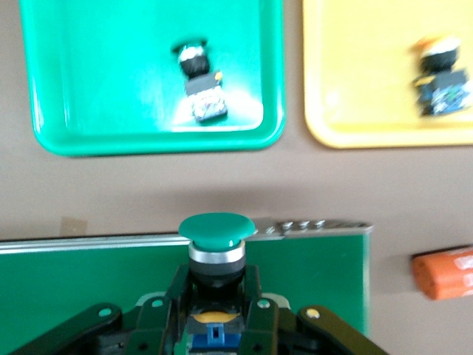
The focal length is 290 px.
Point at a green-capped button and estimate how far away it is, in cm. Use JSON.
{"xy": [216, 231], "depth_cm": 14.8}
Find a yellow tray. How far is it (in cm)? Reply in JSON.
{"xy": [360, 59], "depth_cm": 30.0}
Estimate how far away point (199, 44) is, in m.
0.27
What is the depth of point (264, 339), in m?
0.09
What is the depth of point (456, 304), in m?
0.33
